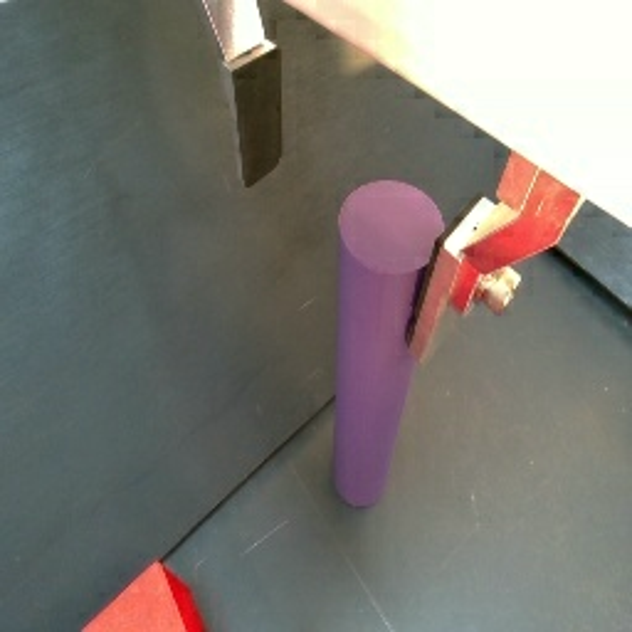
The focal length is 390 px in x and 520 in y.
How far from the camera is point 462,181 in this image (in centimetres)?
29.3

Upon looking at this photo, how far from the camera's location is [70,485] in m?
0.185

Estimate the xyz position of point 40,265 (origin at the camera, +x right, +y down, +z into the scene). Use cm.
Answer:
(-12.2, -1.8, 17.4)

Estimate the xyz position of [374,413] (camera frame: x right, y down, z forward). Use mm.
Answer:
(27, 29, 160)

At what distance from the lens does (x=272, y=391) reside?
23.2cm

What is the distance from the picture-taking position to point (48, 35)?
0.170m

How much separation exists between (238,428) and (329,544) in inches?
2.83

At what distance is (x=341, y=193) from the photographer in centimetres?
24.5

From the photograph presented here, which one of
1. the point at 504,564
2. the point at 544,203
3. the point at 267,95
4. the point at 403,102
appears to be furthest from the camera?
the point at 403,102

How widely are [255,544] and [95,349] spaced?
0.385 ft

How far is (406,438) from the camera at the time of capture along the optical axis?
0.248 metres

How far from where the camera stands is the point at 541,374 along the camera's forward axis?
0.270 metres

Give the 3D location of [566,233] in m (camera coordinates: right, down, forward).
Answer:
(0.210, -0.052, 0.312)

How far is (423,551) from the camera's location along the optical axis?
218 millimetres

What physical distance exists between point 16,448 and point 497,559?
250 millimetres

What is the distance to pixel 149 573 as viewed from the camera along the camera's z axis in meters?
0.167

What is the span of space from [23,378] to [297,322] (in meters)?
0.139

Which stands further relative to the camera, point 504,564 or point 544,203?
point 504,564

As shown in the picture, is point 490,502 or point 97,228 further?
point 490,502

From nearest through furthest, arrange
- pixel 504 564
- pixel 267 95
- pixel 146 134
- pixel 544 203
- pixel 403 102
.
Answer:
pixel 544 203 → pixel 267 95 → pixel 146 134 → pixel 504 564 → pixel 403 102

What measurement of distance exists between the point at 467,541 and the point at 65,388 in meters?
0.222
